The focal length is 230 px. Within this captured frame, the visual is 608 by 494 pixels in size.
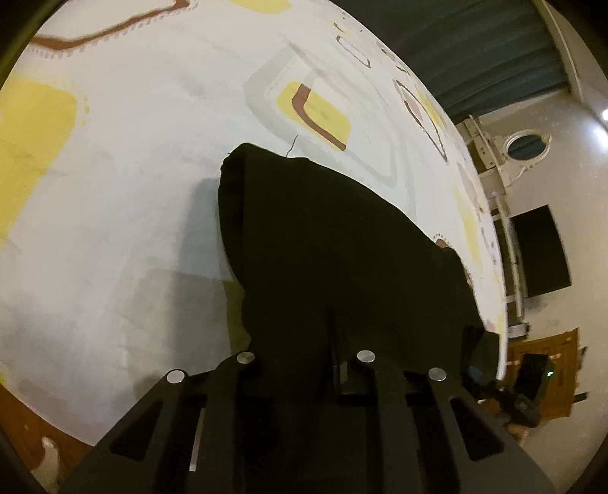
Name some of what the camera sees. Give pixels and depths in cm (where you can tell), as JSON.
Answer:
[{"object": "black pants", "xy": [323, 243], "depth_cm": 13.4}, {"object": "white bedsheet", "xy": [133, 171], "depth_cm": 9.0}, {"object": "round window", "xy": [528, 144]}]

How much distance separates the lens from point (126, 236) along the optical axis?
84 millimetres

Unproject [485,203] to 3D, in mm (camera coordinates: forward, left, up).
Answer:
(954, -956, 271)

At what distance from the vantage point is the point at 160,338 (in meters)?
0.08

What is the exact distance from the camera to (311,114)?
195mm

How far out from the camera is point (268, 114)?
15.9 cm

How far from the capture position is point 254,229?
11.5cm

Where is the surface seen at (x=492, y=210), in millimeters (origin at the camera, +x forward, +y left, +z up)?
(1776, -1887, 445)

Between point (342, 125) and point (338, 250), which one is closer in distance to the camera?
point (338, 250)

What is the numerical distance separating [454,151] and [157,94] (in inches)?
38.76

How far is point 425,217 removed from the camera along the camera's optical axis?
0.950 feet

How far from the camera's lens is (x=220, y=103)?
0.437 ft

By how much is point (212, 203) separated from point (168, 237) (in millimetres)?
31

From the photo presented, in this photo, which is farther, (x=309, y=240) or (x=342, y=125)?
(x=342, y=125)

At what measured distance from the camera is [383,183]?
0.24m

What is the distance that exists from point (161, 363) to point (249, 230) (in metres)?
0.08

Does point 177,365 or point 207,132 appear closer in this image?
point 177,365

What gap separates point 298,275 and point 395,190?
0.19m
